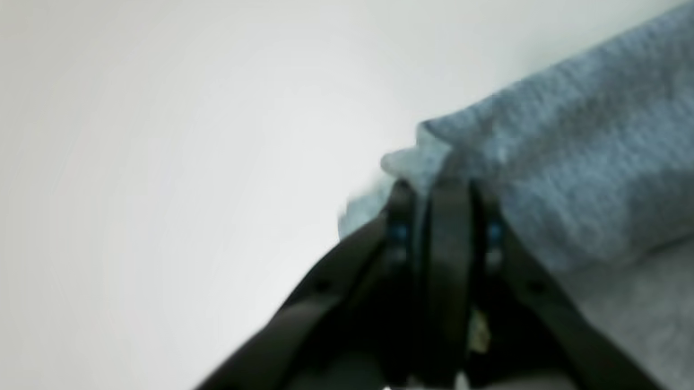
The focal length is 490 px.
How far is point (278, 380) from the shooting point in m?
0.07

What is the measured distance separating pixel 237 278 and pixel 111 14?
0.424 feet

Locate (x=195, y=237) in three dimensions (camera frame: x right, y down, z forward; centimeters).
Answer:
(-6.7, 2.0, 24.1)

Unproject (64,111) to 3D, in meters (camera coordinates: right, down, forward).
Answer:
(-0.127, -0.037, 0.258)

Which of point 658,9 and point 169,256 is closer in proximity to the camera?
point 658,9

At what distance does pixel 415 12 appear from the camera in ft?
0.66

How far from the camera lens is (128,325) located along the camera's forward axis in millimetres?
257

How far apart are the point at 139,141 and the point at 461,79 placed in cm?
14.8

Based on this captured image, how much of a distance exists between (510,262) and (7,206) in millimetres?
266

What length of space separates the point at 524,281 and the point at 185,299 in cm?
19.6

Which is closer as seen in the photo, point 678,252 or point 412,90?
point 678,252

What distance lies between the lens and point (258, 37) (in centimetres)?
22.3

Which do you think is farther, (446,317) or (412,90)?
(412,90)

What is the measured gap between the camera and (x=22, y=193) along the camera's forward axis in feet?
0.88

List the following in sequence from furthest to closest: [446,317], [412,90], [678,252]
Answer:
[412,90] → [678,252] → [446,317]

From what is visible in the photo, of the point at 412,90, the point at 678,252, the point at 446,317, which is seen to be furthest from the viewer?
the point at 412,90

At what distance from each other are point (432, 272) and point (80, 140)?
0.715ft

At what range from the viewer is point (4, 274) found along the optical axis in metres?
0.28

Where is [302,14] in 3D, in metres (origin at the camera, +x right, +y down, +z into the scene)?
(-0.016, -0.074, 0.216)

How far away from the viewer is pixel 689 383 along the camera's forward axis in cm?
14.5

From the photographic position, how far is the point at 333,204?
216 mm

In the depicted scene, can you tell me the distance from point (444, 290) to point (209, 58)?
0.18m

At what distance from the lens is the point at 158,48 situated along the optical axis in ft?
0.79
